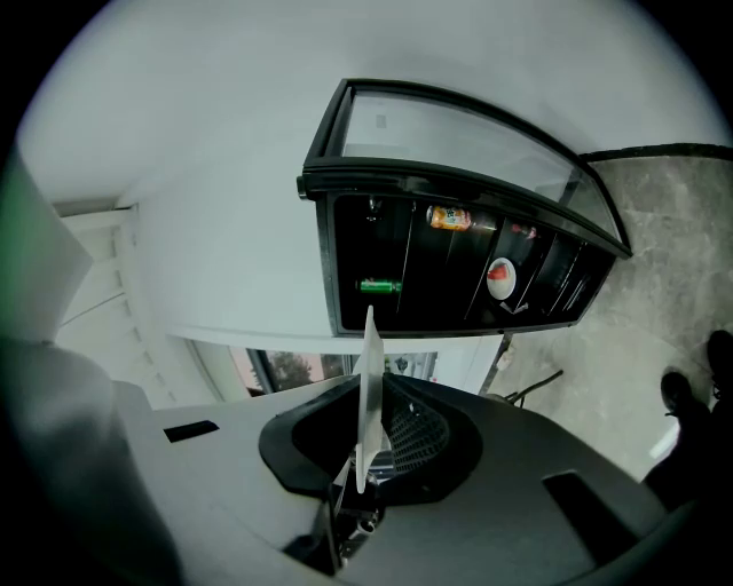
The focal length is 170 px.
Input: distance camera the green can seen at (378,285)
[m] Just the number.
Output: 0.504
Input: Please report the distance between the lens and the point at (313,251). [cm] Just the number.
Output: 69.0
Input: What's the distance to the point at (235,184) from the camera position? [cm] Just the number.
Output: 56.0
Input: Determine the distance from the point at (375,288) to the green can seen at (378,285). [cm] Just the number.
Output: 1.5
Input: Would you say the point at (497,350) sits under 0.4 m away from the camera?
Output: No
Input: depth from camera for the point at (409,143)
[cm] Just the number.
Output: 24.6
